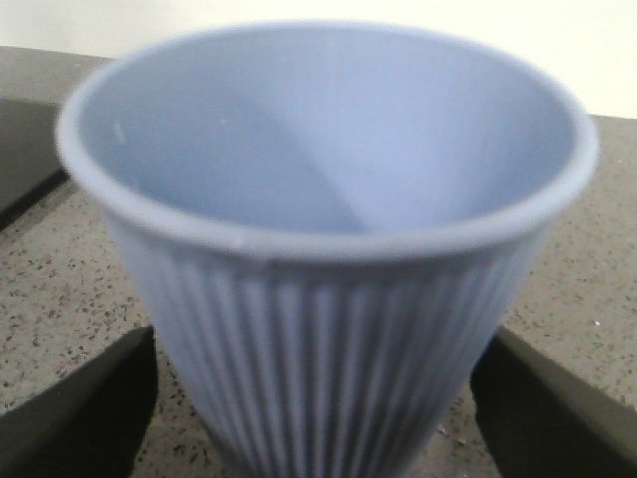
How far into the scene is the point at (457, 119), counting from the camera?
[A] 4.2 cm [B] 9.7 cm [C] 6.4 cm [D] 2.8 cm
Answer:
[B]
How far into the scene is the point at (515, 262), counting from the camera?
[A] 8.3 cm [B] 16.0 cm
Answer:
[A]
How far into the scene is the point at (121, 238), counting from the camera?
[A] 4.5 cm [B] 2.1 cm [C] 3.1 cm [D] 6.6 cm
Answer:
[D]
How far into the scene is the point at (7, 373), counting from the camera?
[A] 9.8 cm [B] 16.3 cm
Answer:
[B]
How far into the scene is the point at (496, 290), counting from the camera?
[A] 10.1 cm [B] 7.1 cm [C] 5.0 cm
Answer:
[B]
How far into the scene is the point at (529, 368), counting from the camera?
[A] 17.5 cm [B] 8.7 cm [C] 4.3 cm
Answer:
[B]
